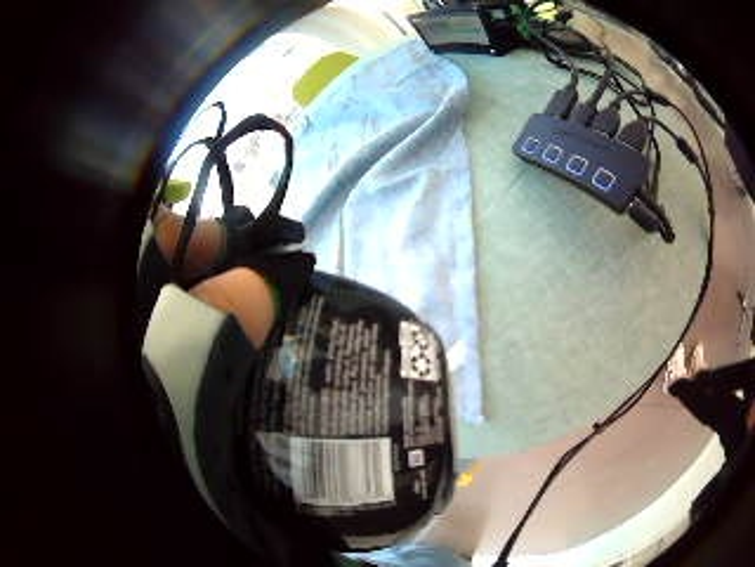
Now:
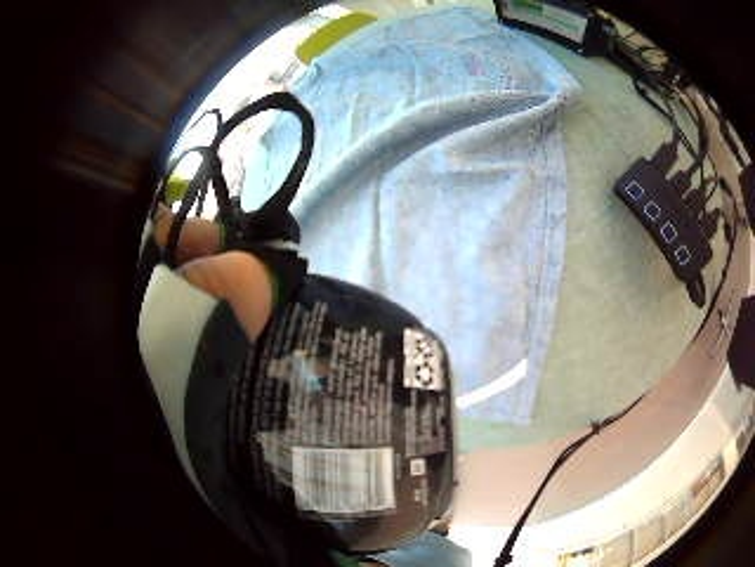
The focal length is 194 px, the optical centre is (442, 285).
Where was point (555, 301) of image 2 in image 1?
[472, 273]
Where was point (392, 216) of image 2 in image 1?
[350, 230]
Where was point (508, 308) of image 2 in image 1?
[431, 287]
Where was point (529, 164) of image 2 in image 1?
[434, 164]
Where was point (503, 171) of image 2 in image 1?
[414, 177]
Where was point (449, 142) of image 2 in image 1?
[378, 167]
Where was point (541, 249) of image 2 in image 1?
[452, 229]
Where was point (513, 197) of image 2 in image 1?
[422, 194]
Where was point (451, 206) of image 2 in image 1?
[384, 213]
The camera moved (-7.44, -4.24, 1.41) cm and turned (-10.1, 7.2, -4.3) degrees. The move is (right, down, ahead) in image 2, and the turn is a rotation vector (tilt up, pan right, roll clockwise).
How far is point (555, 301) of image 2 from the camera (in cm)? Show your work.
Same point in image 1: (472, 273)
Lens distortion: too large to triangulate
Depth by eye ≈ 12.4 cm
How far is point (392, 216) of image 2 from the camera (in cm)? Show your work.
Same point in image 1: (350, 230)
Lens distortion: too large to triangulate
Depth by eye ≈ 14.5 cm
